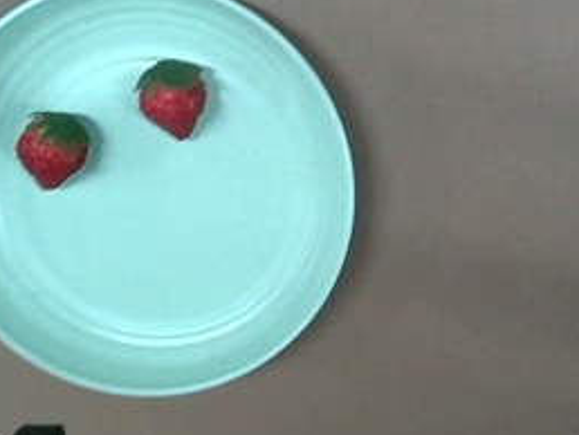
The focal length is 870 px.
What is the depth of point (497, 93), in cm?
41.5
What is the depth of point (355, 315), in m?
0.43
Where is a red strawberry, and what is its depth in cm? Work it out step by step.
Location: (50, 149)
Endpoints: (25, 167), (79, 123)
Span in pixels = sqrt((79 - 25)**2 + (167 - 123)**2) = 70 px
True span ~ 3.1 cm
Depth = focal length * true span / span in pixels = 870 * 3.1 / 70 = 38.5 cm
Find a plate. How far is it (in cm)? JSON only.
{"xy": [176, 265], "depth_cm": 42.4}
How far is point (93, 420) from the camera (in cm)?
44.6
